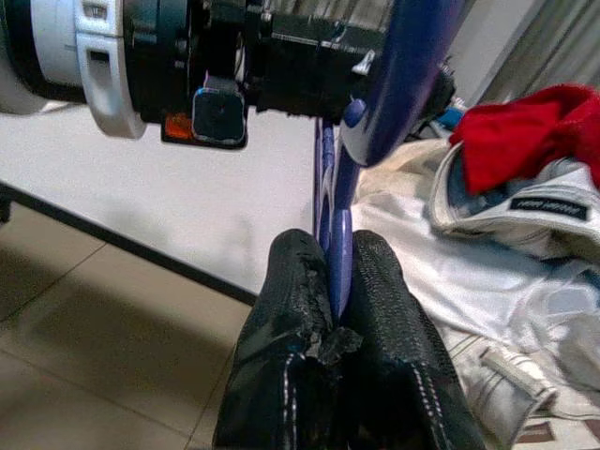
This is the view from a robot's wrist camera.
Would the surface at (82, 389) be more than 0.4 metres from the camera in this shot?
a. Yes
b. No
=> a
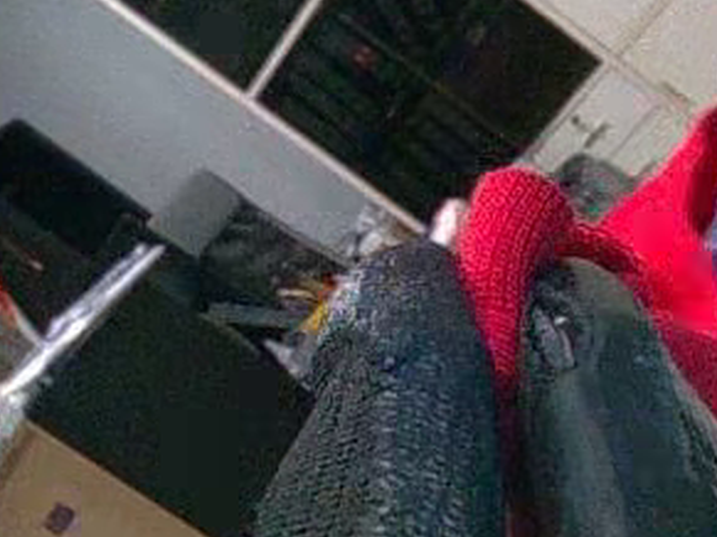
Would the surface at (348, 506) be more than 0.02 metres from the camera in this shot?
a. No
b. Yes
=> b
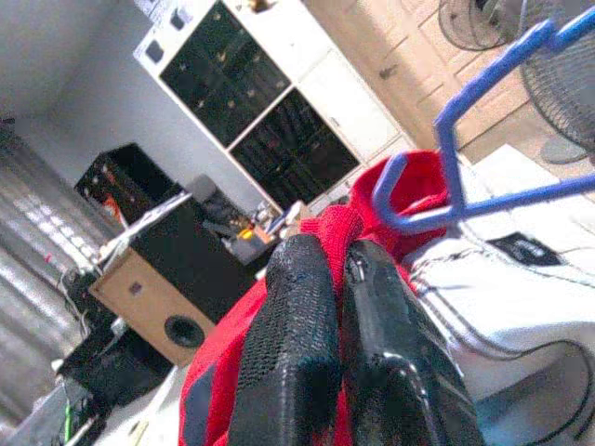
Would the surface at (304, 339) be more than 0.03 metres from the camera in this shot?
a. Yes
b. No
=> a
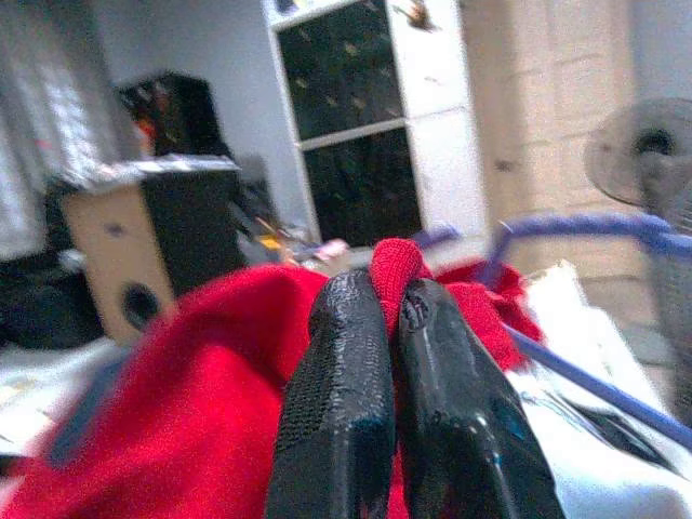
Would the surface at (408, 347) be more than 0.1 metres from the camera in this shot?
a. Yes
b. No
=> b
